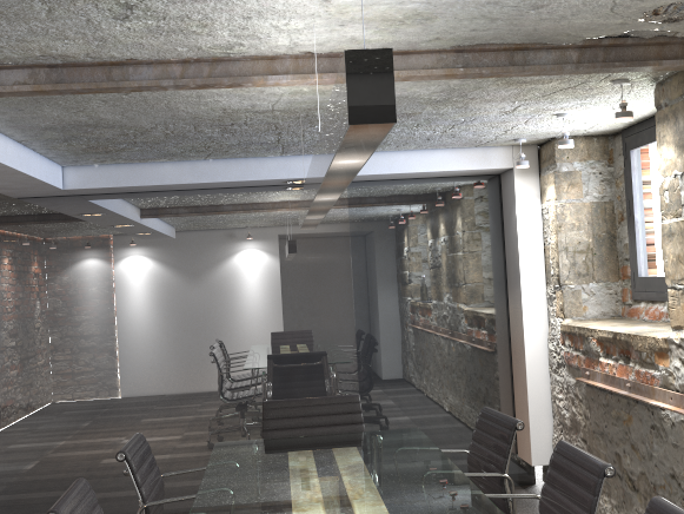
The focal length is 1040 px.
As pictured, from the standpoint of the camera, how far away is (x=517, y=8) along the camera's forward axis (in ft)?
9.86

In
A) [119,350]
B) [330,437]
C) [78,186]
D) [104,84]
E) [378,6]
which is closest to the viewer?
[378,6]

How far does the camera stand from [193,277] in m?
6.62

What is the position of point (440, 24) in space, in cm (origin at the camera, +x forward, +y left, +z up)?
(314, -30, 70)

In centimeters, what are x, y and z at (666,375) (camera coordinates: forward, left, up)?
(439, -138, -50)

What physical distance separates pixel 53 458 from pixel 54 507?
3.89 metres

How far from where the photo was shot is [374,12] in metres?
2.97

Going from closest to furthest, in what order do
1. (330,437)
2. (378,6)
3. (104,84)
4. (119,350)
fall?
(378,6) < (104,84) < (330,437) < (119,350)

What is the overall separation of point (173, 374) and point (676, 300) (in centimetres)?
341

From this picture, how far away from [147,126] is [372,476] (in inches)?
82.1

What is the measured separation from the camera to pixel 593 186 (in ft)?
19.8

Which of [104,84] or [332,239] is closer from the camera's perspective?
[104,84]

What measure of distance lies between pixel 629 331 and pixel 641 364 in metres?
0.20

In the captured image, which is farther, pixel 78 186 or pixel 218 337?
pixel 218 337

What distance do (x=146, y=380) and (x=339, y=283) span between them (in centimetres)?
135

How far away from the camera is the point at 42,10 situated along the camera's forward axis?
109 inches

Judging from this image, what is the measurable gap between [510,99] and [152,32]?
6.65ft

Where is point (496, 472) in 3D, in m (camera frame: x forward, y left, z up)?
(3.90, -0.58, -0.80)

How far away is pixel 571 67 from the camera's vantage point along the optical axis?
351 cm

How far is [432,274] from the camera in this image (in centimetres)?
668

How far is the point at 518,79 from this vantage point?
13.6 ft

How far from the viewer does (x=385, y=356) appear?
21.8ft

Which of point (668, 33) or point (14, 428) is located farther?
point (14, 428)
